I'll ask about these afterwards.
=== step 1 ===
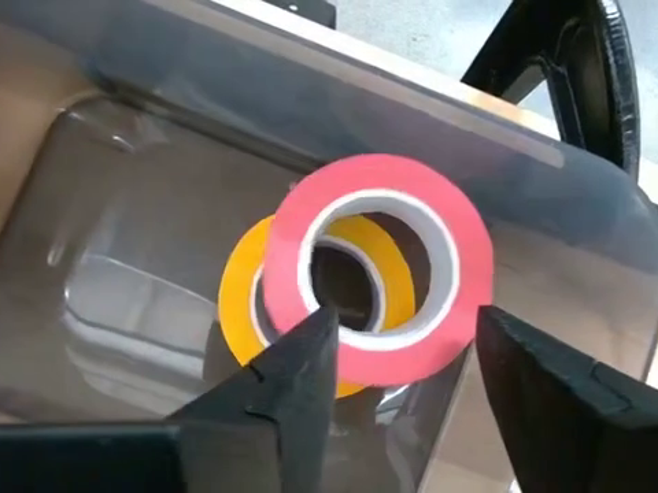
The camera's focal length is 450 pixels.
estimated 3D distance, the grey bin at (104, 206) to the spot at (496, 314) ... 145 mm.
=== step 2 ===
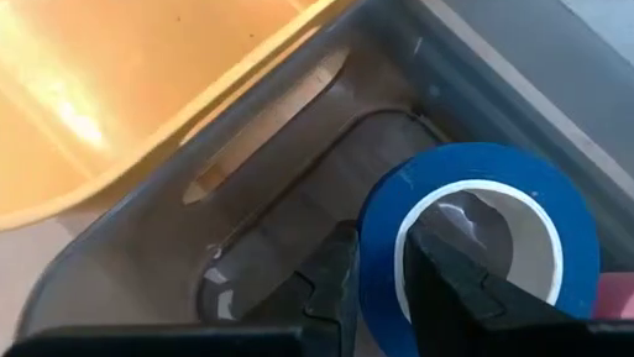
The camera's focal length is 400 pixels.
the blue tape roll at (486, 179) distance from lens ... 102 mm.
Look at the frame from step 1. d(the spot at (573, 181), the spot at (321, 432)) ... 102 mm.
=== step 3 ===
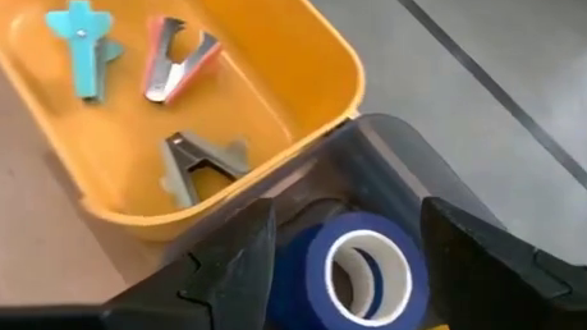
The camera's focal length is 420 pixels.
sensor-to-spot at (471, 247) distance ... 78 mm.
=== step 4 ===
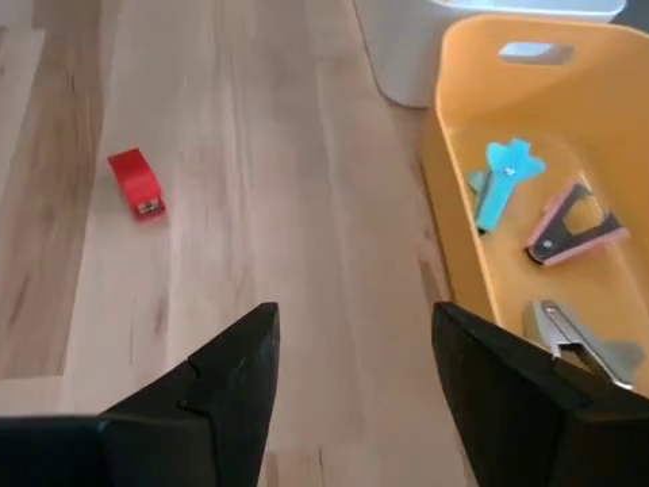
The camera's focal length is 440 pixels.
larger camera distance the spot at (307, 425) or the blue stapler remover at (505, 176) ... The blue stapler remover at (505, 176).
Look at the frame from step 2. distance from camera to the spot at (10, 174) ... 152 mm.
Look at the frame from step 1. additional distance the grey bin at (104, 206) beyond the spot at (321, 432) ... 84 mm.
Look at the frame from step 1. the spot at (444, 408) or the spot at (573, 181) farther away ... The spot at (444, 408).
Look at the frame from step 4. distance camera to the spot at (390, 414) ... 206 mm.
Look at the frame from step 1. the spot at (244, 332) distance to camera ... 135 mm.
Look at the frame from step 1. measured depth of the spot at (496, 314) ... 95 mm.
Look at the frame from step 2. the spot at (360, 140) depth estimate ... 167 mm.
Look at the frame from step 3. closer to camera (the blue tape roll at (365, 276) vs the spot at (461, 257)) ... The spot at (461, 257).
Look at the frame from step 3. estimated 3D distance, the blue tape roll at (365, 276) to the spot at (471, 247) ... 149 mm.
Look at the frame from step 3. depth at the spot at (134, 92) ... 257 mm.
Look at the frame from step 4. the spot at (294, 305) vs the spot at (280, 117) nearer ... The spot at (294, 305).
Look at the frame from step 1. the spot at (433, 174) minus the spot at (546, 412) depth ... 42 mm.
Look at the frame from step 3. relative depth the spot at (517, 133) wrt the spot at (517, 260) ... 1399 mm.
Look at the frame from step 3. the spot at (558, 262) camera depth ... 68 mm.
